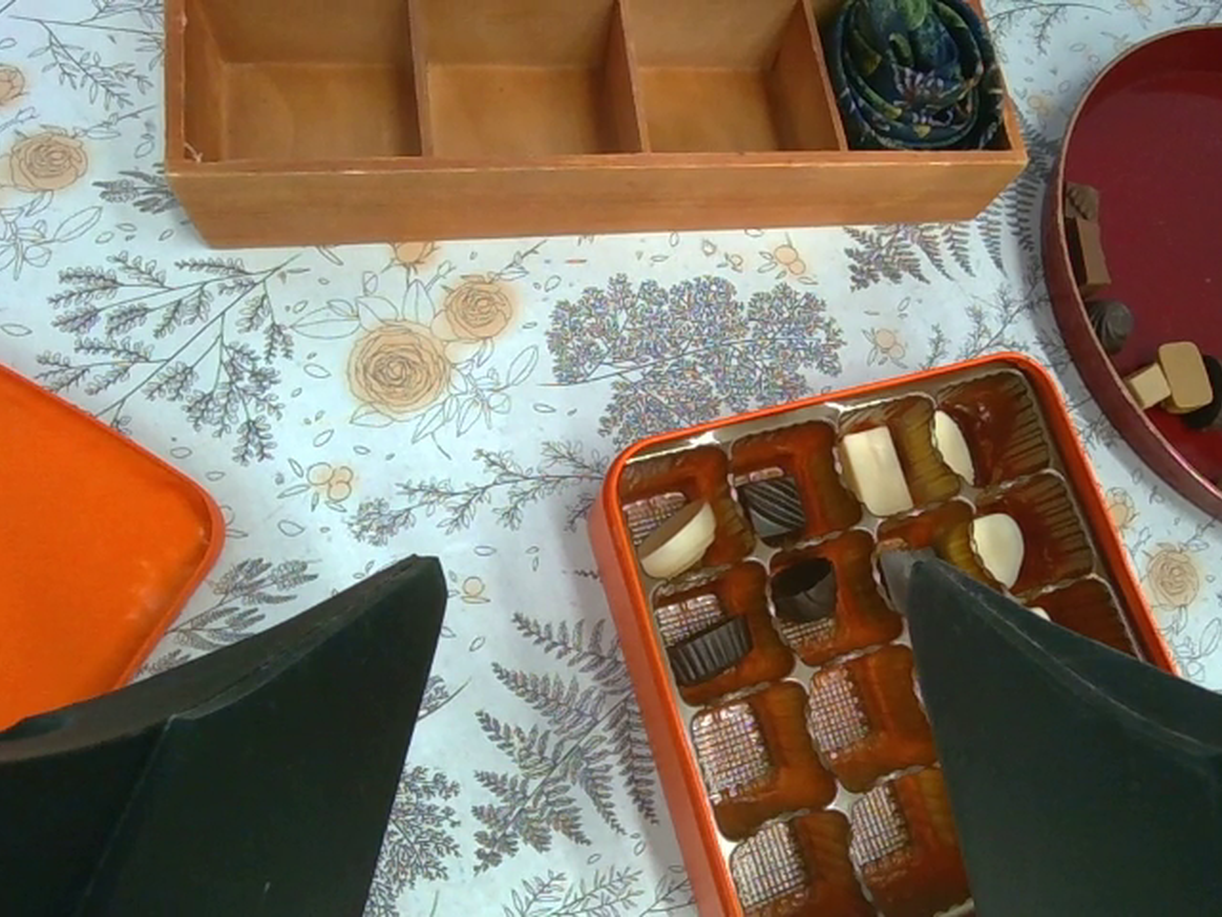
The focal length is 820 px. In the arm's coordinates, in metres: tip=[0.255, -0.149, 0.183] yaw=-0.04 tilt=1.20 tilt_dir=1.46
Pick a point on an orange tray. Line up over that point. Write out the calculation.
Orange tray: at (44, 533)
Spot straight below the gripper: (589, 658)
Offset right in the picture ≈ -0.191 m
Offset up in the picture ≈ 0.036 m
Picture right, in the arm's axes = (cos(yaw), sin(yaw)) = (cos(-0.04), sin(-0.04)) = (0.999, -0.040)
Picture up, in the arm's axes = (-sin(yaw), cos(yaw)) = (0.040, 0.999)
Move = offset right * picture right + offset up * picture up = -0.191 * (0.999, -0.040) + 0.036 * (0.040, 0.999) = (-0.189, 0.044) m
Goal = tip + move = (0.255, -0.149) + (-0.189, 0.044) = (0.066, -0.105) m
Length of the move = sqrt((-0.189)^2 + 0.044^2) = 0.194 m
Lined up to begin with (within 0.02 m)? 0.194 >= 0.02, so no
